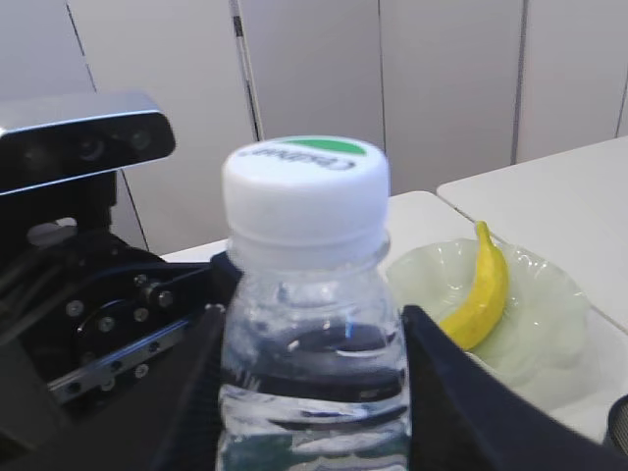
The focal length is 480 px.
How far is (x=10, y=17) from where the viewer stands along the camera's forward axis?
3.340 ft

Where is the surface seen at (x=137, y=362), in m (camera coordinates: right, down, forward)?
(-0.068, 0.056, 0.186)

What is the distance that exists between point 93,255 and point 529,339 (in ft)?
1.644

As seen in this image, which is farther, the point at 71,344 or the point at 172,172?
the point at 172,172

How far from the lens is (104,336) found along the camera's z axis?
18.2 centimetres

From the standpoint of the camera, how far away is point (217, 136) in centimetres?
126.2

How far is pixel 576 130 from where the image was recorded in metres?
1.297

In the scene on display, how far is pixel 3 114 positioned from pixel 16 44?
109.6 centimetres

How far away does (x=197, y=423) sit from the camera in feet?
0.267

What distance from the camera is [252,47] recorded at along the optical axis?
1.206m

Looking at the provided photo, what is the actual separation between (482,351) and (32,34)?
1087 mm

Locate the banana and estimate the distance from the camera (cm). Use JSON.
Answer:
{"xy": [481, 288], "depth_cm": 57.5}

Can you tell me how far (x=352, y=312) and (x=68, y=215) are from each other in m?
0.137

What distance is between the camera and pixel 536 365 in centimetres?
50.9

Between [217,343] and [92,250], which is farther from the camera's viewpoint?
[92,250]

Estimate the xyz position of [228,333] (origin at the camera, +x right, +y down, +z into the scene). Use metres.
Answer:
(-0.019, 0.025, 0.103)

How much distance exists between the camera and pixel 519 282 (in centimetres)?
59.7

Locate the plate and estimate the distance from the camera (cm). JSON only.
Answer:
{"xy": [549, 314], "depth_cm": 55.2}

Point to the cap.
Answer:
(305, 187)

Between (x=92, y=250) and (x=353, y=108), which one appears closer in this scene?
(x=92, y=250)
